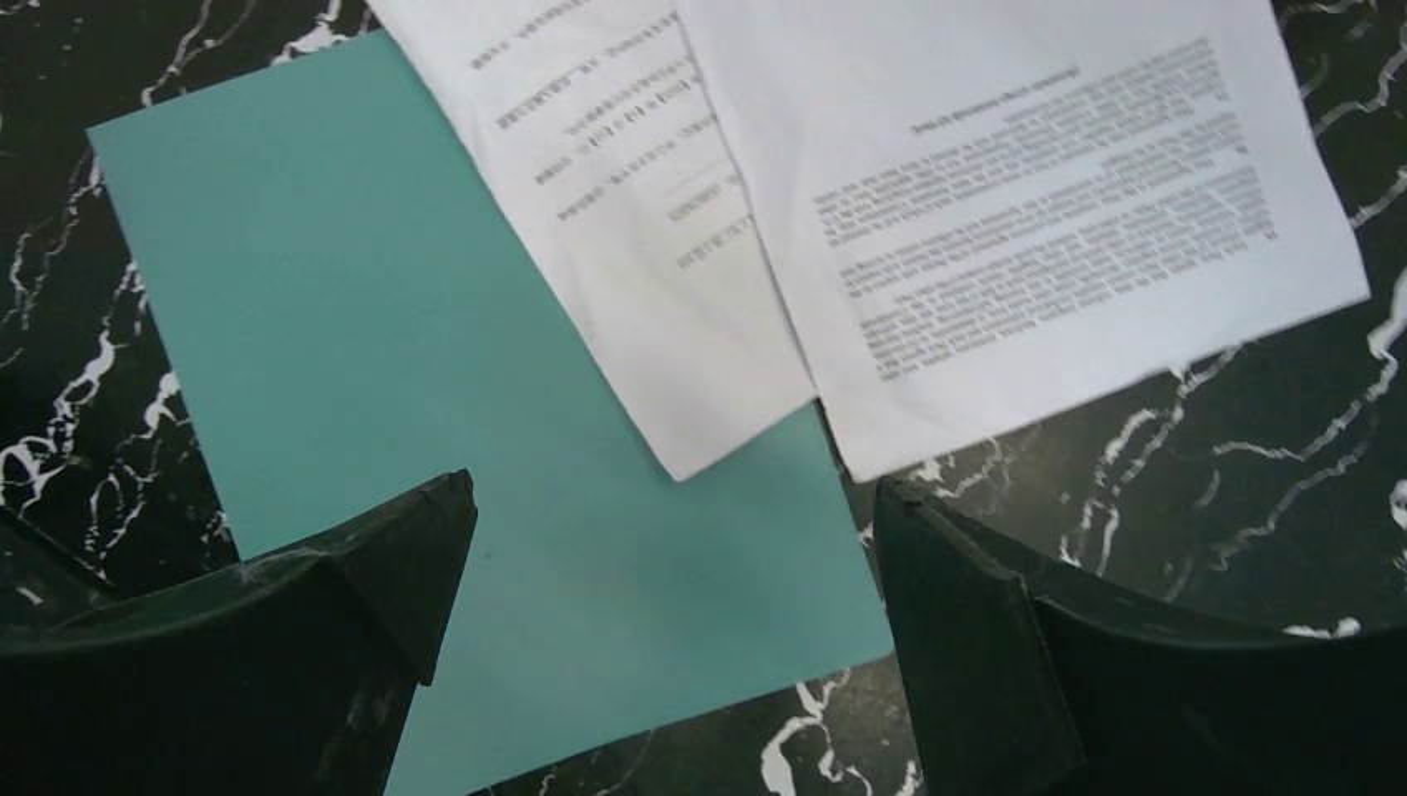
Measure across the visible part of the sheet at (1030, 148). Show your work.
Actual span ≈ 20.9 cm
Opposite edges: (765, 244), (1284, 56)
Span in pixels = √((1284 - 765)² + (244 - 56)²) = 552 px
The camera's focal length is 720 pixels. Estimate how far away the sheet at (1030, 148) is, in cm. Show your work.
Depth = focal length · actual span / span in pixels = 720 · 20.9 / 552 = 27.3 cm
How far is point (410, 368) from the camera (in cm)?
29.9
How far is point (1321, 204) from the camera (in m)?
0.270
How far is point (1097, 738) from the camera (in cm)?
6.6
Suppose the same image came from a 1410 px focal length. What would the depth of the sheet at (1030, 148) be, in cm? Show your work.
Depth = focal length · actual span / span in pixels = 1410 · 20.9 / 552 = 53.4 cm
